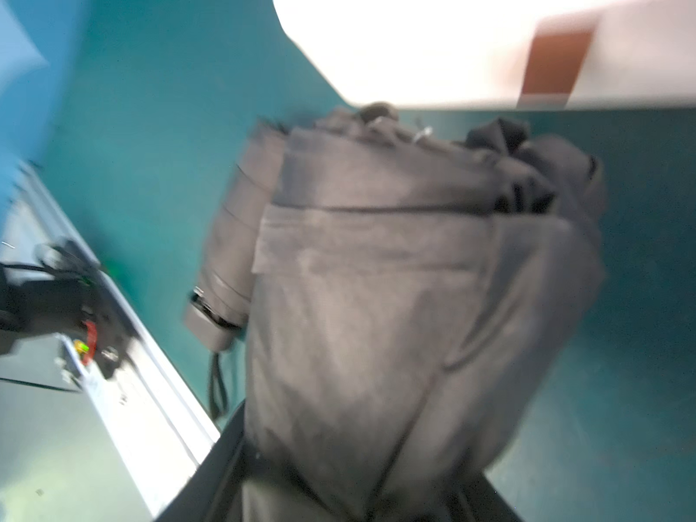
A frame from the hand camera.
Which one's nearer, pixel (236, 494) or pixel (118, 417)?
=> pixel (236, 494)
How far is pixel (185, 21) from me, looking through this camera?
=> 30.9 centimetres
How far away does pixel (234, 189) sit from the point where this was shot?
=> 21.0 centimetres
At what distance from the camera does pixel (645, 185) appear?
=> 15.8 centimetres
